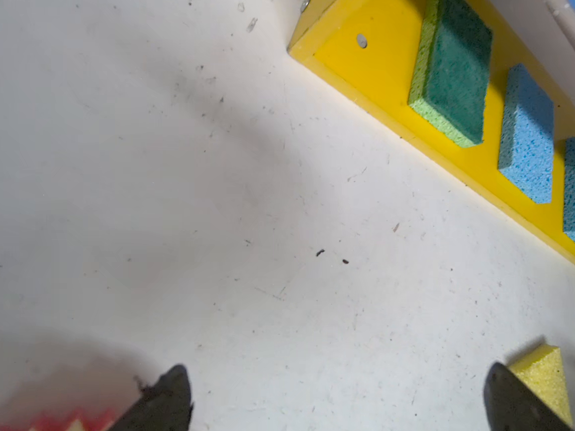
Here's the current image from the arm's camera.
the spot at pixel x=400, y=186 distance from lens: 10 inches
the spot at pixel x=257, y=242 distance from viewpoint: 7 inches
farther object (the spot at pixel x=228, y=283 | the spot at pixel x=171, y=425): The spot at pixel x=228, y=283
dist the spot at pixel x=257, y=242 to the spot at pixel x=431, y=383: 6 inches
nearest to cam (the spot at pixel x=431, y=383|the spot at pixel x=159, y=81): The spot at pixel x=159, y=81
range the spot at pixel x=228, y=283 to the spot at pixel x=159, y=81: 4 inches
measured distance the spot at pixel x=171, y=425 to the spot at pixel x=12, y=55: 6 inches
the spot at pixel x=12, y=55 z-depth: 6 inches
